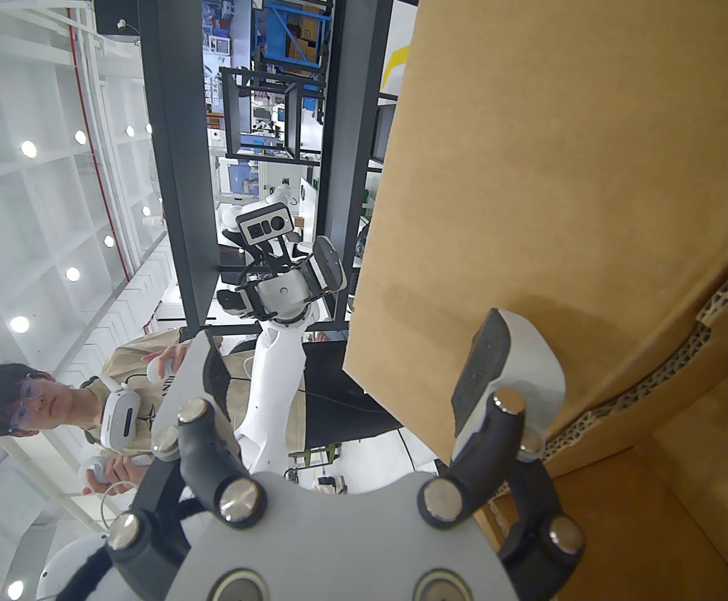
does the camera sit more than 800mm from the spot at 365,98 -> nope
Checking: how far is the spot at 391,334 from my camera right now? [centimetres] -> 15.9cm
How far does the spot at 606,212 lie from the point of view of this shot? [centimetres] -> 7.5cm
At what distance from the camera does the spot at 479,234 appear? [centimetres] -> 10.3cm
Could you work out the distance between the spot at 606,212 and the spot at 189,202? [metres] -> 0.595m
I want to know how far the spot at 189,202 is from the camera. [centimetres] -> 50.2cm
